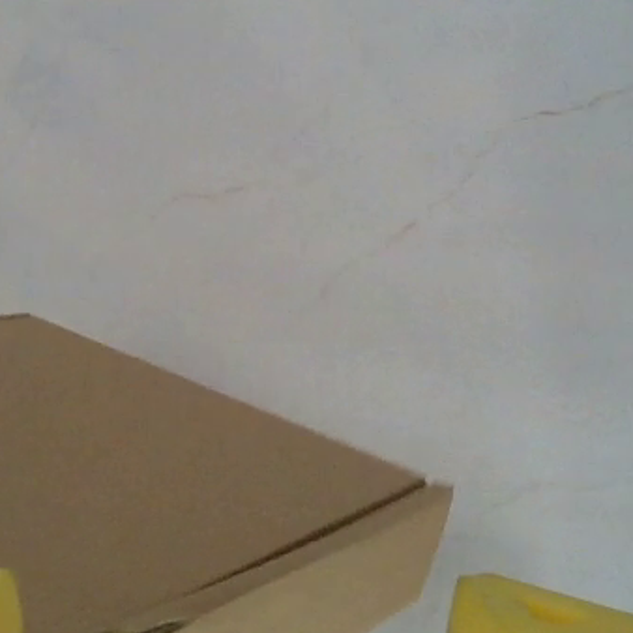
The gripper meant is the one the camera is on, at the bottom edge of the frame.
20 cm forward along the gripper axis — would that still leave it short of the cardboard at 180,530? no
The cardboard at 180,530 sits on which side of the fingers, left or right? left
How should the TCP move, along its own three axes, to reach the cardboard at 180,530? left by 1.6 cm, down by 8.0 cm and forward by 10.6 cm
